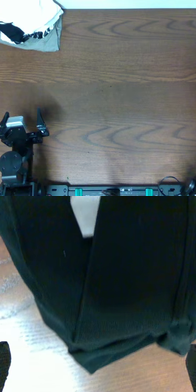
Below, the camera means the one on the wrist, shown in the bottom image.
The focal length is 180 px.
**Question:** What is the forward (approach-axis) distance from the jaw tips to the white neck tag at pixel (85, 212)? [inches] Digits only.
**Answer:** 1.8

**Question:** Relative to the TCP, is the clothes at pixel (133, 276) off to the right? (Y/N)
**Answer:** Y.

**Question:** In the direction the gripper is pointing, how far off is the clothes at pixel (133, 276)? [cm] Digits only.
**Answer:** 4.0

